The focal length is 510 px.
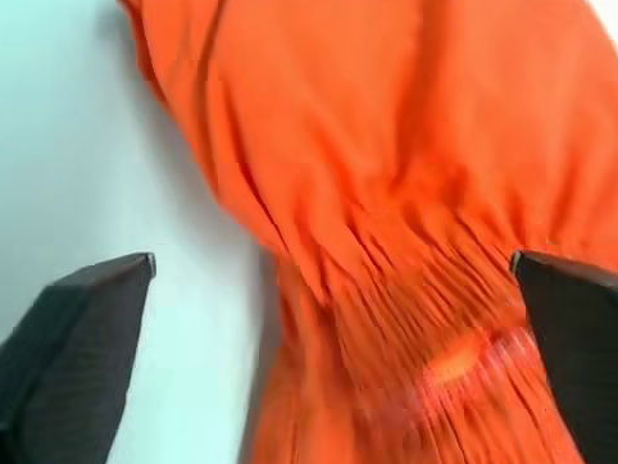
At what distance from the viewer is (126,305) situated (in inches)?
3.38

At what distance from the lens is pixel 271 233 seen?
5.54 inches

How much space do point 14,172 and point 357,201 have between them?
0.11 meters

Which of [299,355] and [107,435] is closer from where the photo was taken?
[107,435]

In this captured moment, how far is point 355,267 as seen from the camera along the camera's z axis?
5.66 inches

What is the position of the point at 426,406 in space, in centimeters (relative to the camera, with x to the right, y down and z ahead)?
(3.1, 4.6, 13.3)

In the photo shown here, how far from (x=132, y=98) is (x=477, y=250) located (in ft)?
0.41

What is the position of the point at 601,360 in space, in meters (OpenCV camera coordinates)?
(0.043, 0.019, 0.076)

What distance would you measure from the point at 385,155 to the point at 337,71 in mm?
29

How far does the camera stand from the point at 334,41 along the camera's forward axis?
0.15 m

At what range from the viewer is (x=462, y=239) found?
150 millimetres

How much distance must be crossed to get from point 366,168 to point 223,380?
0.255 feet

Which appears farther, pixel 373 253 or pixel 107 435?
pixel 373 253

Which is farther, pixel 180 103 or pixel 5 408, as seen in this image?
pixel 180 103

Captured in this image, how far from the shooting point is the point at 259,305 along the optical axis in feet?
0.55

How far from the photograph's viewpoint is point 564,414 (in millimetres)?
85

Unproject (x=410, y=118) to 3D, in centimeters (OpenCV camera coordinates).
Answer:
(3.1, -3.5, 15.7)

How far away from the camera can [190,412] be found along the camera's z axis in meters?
0.15

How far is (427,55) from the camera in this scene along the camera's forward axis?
0.16m

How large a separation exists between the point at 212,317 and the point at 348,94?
81 mm

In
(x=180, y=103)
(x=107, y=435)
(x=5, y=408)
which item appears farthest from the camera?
(x=180, y=103)

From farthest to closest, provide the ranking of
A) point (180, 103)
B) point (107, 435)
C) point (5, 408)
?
1. point (180, 103)
2. point (107, 435)
3. point (5, 408)
